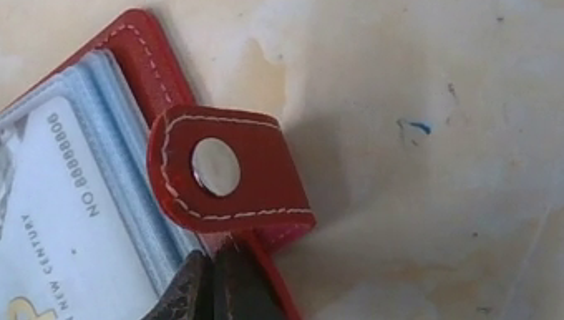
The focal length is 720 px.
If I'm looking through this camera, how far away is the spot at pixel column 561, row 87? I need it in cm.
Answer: 12.5
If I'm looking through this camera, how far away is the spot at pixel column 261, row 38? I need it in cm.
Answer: 15.0
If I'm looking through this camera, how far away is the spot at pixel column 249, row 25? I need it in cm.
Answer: 15.0
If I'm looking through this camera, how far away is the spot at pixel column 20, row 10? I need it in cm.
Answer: 17.8
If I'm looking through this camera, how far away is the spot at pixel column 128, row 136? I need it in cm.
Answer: 15.3
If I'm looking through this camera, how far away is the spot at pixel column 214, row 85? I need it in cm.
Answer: 15.5
